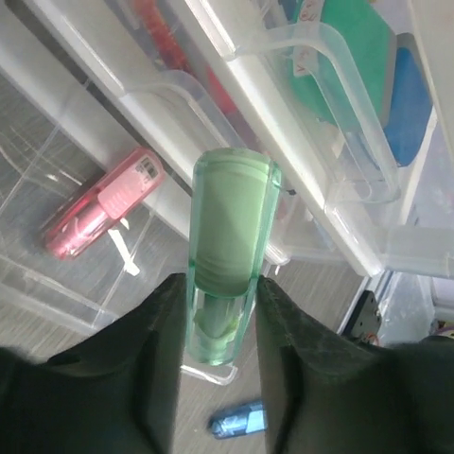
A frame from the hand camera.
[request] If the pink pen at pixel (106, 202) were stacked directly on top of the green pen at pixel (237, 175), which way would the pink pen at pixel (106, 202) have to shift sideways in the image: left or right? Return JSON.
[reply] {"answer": "right"}
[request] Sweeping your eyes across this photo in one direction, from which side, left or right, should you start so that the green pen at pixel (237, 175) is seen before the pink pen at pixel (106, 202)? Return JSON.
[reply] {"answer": "right"}
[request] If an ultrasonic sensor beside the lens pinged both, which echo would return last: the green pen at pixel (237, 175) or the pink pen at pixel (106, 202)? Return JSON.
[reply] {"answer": "the pink pen"}
